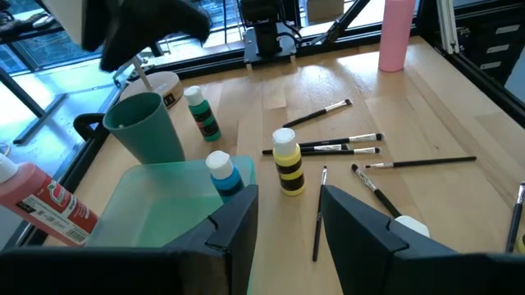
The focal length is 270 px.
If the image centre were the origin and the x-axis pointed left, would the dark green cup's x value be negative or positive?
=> positive
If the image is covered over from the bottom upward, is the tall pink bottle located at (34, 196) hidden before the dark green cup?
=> yes
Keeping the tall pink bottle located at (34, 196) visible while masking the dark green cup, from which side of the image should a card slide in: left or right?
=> right
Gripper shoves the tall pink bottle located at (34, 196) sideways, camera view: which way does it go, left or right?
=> left
